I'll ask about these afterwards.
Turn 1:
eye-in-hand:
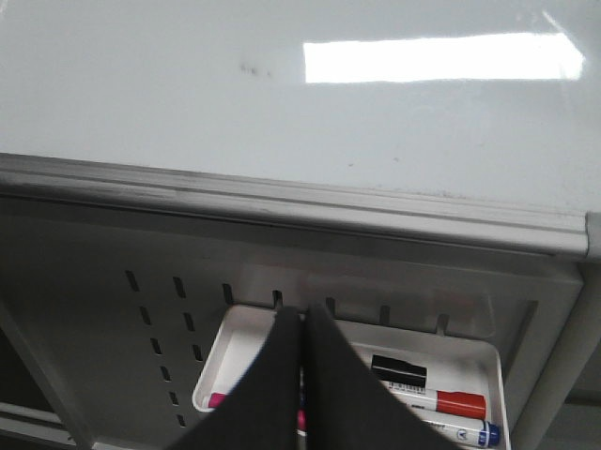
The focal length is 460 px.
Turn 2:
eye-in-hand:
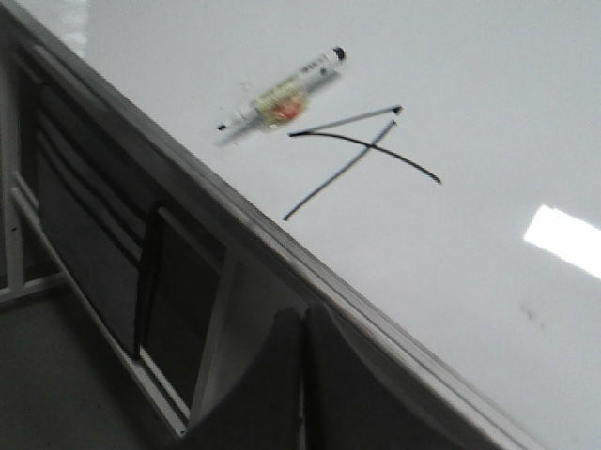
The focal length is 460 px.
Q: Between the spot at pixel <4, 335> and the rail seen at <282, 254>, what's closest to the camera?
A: the rail seen at <282, 254>
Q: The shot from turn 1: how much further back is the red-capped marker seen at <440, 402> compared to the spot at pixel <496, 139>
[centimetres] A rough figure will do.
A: 9 cm
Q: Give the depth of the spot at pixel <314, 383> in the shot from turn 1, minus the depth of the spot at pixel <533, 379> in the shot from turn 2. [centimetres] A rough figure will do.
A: -18 cm
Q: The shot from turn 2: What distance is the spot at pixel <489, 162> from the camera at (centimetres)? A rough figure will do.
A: 34 cm
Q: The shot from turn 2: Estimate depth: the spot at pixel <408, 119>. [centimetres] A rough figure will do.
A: 38 cm
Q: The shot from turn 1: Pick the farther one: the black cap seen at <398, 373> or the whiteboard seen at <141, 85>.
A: the black cap
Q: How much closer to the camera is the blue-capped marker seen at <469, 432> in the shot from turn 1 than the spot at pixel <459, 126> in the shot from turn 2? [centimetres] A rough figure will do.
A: 7 cm
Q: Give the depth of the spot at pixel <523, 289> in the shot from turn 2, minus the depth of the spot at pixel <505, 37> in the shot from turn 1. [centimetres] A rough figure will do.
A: 7 cm
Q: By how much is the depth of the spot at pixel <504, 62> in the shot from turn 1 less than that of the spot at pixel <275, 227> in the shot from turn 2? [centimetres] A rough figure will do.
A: 14 cm
